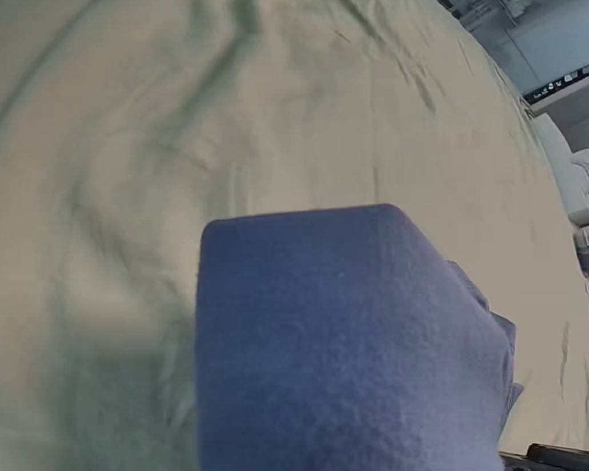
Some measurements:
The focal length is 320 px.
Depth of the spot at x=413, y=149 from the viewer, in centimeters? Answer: 21.2
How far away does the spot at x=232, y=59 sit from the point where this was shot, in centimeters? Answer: 14.8
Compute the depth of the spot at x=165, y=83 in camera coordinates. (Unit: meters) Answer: 0.122
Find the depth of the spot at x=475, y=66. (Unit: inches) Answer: 21.4
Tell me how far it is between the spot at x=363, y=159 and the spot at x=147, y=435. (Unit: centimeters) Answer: 15.5
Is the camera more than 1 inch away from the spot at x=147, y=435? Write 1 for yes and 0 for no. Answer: 1
